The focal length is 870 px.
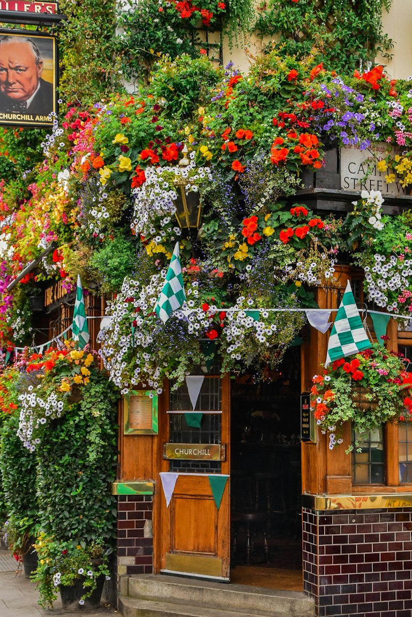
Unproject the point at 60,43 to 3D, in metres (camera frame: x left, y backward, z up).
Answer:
(1.88, -11.14, 3.42)

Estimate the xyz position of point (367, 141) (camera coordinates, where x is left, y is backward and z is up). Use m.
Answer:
(-1.59, -8.55, 1.65)

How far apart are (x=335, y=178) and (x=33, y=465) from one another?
515cm

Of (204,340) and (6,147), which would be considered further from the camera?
(6,147)

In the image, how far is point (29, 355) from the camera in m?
12.1

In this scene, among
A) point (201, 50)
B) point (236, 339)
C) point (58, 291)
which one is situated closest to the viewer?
point (236, 339)

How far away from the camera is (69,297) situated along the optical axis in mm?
10743

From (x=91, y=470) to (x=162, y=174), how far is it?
10.6 feet

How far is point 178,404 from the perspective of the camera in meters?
9.60

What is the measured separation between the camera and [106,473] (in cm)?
941

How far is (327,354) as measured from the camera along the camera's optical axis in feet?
27.3

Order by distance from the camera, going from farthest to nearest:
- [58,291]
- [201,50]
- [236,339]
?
1. [58,291]
2. [201,50]
3. [236,339]

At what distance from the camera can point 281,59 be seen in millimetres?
9269

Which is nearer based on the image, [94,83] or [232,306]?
[232,306]

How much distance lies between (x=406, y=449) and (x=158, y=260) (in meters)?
3.22

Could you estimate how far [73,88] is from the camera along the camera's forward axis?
10.8 m

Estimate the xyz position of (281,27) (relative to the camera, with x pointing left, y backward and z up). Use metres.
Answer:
(-0.90, -10.31, 3.35)

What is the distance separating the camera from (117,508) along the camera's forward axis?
9.40 metres

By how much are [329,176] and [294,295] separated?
1.23 metres

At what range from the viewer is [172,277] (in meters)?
8.04

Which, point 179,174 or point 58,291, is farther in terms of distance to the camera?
point 58,291

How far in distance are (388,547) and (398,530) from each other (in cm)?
21

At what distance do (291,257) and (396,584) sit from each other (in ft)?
11.1
